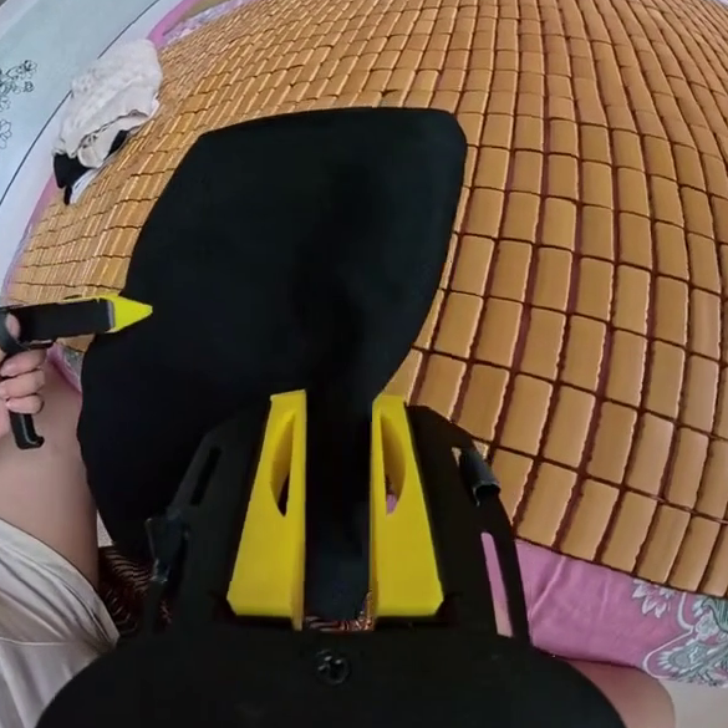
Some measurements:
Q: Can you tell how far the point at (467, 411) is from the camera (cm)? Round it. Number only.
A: 19
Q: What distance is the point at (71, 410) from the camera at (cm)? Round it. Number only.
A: 39
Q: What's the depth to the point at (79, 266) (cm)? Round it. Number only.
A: 41
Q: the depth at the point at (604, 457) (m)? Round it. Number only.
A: 0.16
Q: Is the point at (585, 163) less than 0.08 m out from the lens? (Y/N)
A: N.
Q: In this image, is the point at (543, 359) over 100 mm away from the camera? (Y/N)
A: Y.
